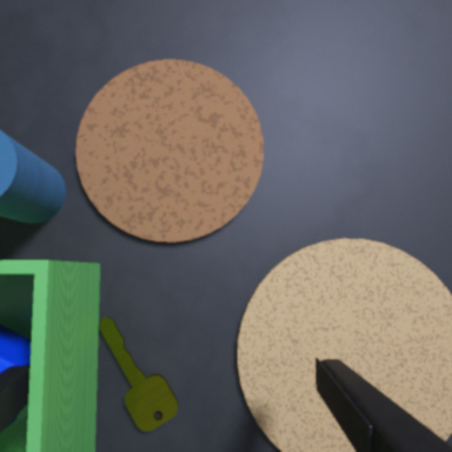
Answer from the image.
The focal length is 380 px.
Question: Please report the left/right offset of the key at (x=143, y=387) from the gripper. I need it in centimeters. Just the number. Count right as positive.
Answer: -1.7

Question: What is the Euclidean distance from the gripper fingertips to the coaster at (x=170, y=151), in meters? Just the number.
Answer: 0.099

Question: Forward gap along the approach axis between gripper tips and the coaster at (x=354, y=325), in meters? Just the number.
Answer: 0.047

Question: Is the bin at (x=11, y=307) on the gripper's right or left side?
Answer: left

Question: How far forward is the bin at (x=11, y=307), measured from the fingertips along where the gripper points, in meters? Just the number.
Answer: 0.047

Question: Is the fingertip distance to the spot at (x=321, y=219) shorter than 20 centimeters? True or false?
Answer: True.

